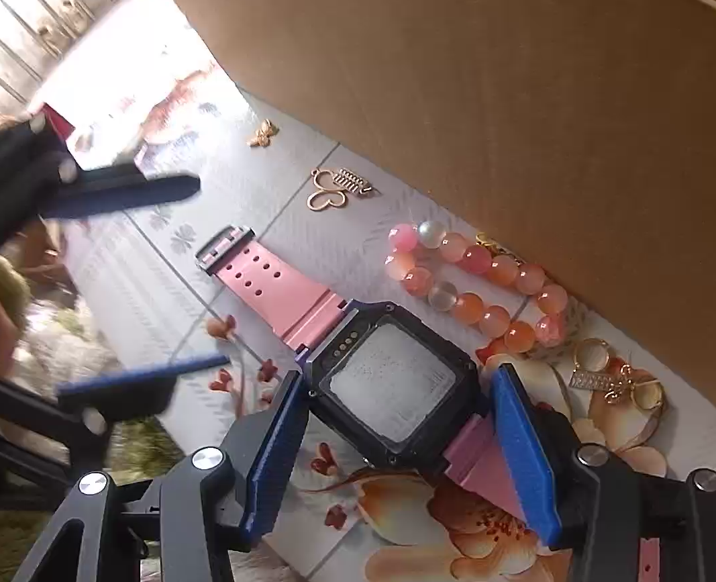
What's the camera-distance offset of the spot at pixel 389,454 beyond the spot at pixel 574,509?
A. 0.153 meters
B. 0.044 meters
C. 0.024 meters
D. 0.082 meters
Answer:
B
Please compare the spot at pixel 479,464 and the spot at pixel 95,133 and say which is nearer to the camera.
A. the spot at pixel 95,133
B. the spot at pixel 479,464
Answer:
B
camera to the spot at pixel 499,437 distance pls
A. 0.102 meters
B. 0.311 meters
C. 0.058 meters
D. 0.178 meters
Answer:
A
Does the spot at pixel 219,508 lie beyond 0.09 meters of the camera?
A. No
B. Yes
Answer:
A
